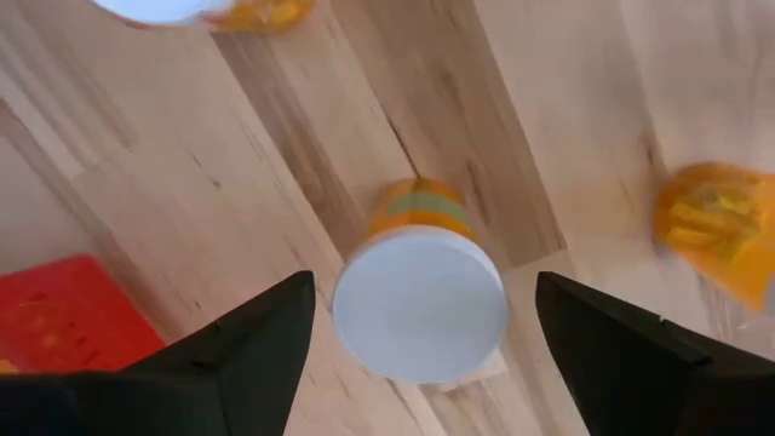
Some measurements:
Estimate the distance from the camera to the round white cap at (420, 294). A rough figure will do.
~4 inches
